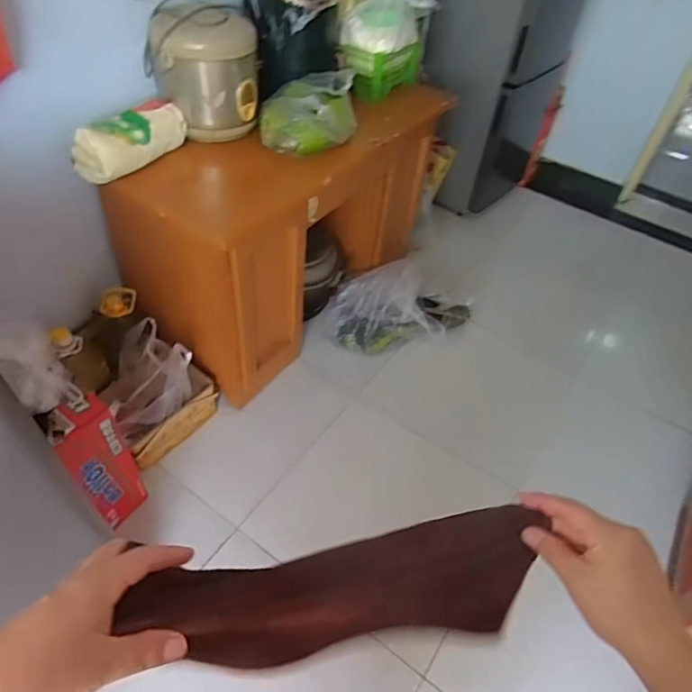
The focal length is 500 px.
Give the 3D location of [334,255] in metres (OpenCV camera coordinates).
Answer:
(-0.042, -0.337, 1.871)

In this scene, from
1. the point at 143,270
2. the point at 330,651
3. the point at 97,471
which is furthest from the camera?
the point at 143,270

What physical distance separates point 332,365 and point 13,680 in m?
1.615

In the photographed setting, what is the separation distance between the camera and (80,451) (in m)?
1.122

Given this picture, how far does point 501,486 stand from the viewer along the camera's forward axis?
59.48 inches

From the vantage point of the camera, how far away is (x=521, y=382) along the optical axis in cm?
203.9

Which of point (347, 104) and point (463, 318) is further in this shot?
point (463, 318)

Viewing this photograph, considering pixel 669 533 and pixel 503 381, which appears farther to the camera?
pixel 503 381

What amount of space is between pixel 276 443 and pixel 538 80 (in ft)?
6.796

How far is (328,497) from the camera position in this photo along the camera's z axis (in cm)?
145.5

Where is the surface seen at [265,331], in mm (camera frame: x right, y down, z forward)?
(-246, -45, 1534)

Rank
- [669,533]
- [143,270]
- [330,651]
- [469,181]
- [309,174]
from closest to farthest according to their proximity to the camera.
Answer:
[330,651], [309,174], [143,270], [669,533], [469,181]

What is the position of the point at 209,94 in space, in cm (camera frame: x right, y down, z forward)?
(-35.8, -66.1, 132.0)

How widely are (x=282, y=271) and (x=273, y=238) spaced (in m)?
0.106

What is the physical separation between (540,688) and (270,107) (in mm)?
1585

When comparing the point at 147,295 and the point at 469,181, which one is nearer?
the point at 147,295

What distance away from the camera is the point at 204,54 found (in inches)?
49.54

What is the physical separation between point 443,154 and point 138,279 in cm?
163.0

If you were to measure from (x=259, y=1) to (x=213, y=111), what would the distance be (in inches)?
14.66

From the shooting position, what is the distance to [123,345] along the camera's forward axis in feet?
4.894

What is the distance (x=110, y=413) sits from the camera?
1.145m

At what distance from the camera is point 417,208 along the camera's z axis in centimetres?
212.1

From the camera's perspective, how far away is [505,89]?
2.196m
